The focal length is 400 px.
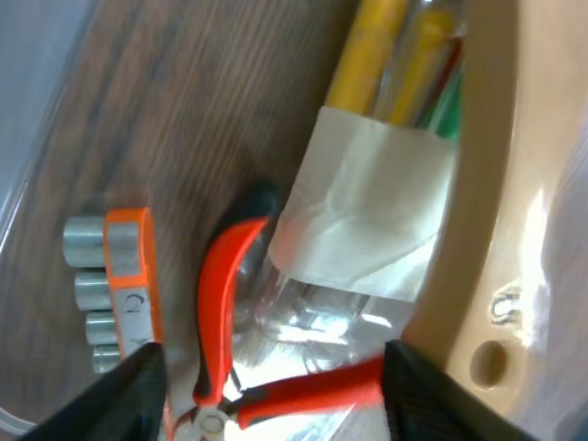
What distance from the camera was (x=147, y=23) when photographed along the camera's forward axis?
108 mm

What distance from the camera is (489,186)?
80 millimetres

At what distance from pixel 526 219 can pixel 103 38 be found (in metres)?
0.113

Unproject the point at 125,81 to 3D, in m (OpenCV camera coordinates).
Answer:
(-0.048, -0.040, 0.112)

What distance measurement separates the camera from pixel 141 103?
0.115 m

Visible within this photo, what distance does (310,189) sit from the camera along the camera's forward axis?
11.7 centimetres

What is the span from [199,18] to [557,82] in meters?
0.090

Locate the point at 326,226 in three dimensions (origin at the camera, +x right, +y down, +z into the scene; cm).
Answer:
(0.9, 0.2, 11.7)

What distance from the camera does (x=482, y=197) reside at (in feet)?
0.267

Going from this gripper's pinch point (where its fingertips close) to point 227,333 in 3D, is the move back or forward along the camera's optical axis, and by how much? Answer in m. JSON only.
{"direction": "forward", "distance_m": 0.042}

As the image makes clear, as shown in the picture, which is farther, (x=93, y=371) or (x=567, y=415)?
(x=567, y=415)

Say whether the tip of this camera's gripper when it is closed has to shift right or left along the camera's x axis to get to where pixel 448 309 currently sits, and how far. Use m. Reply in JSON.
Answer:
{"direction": "right", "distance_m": 0.037}

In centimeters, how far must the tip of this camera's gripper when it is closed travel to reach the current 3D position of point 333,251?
3.8

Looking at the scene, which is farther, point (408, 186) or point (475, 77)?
point (408, 186)

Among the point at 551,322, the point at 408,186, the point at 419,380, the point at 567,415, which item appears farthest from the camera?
the point at 567,415

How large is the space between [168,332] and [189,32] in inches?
4.13

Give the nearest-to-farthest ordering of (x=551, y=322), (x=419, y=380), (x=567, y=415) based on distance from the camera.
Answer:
(x=419, y=380) → (x=551, y=322) → (x=567, y=415)

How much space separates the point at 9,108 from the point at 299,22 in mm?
87

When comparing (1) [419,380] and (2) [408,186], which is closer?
(1) [419,380]

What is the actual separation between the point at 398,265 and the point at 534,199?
4.6cm

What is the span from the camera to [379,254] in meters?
0.119

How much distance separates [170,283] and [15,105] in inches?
2.87

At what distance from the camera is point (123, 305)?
12.5cm

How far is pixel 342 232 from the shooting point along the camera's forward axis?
11.7 cm

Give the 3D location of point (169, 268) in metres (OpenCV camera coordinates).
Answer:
(-0.044, 0.017, 0.139)

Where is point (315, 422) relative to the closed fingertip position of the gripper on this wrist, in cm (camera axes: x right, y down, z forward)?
(1.5, 6.3, 9.6)

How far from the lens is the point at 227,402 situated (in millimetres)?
137
